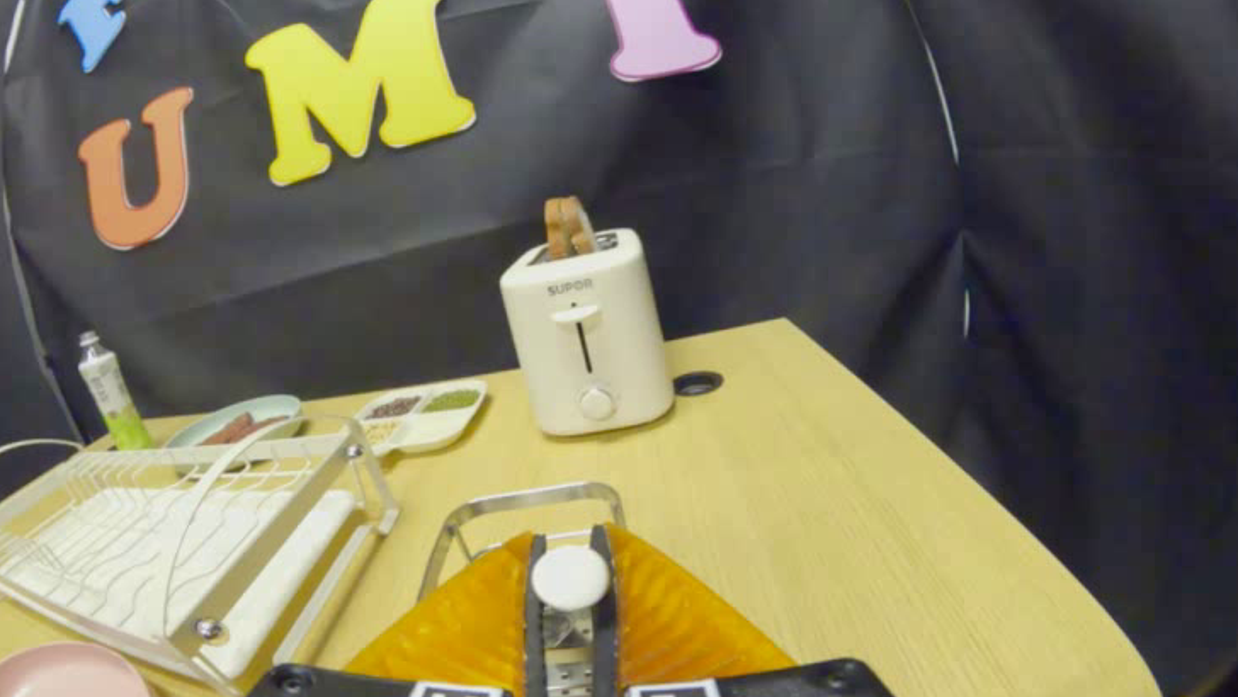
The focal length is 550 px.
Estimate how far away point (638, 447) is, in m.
0.423
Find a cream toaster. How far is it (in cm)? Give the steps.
Pixel: (575, 296)
Edge pixels: (517, 352), (656, 318)
Apparent size = √((656 - 517)² + (352 - 318)²) = 143 px
True size ≈ 11.5 cm
Depth = focal length × true size / apparent size = 550 × 11.5 / 143 = 44.2 cm
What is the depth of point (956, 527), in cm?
22.8
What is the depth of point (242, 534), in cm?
34.1
